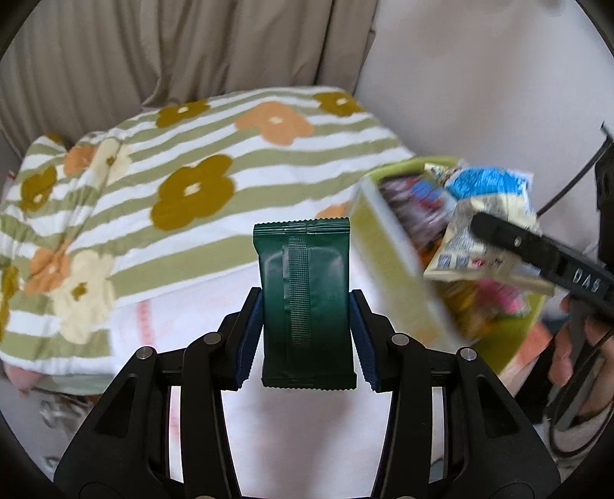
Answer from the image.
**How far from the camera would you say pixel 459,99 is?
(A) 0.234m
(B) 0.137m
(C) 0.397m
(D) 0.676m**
D

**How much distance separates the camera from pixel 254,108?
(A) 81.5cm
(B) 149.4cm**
A

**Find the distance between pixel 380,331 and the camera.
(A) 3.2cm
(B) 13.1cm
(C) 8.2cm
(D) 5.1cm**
C

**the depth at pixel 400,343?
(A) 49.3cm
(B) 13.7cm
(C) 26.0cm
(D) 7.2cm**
D

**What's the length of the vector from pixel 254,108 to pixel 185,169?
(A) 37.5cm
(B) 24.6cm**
A

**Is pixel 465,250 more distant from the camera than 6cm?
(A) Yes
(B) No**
A

